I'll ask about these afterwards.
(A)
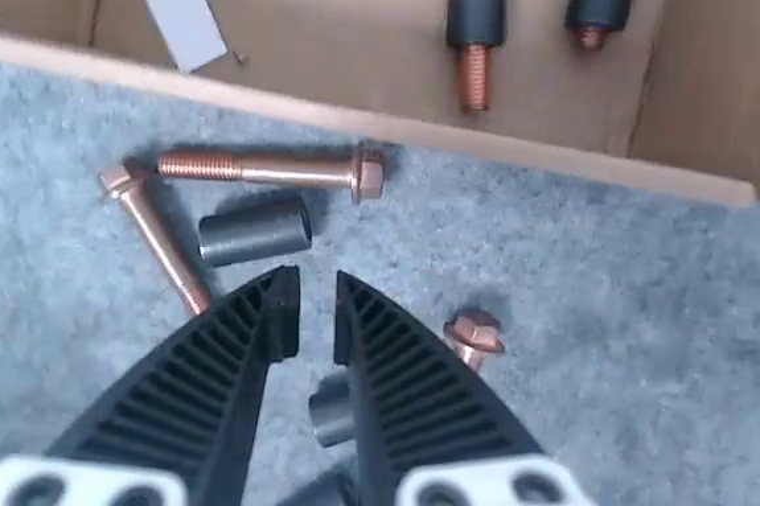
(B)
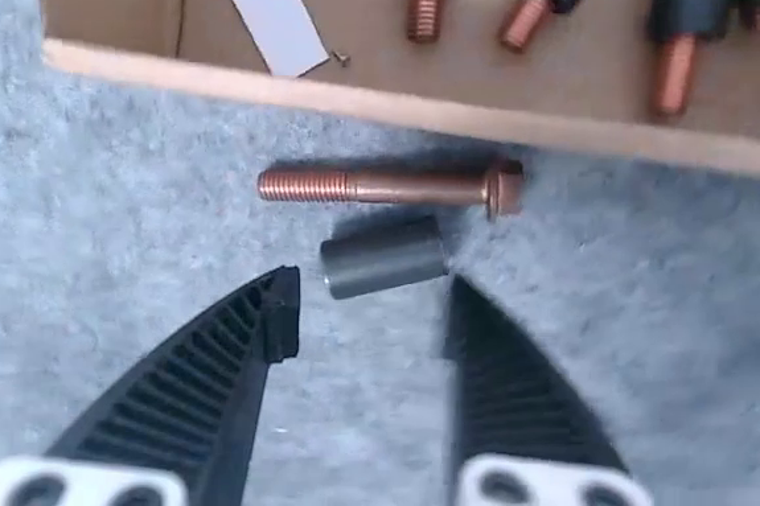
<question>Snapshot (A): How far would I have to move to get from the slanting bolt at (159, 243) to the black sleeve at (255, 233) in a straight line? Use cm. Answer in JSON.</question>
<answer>{"value_cm": 3}</answer>
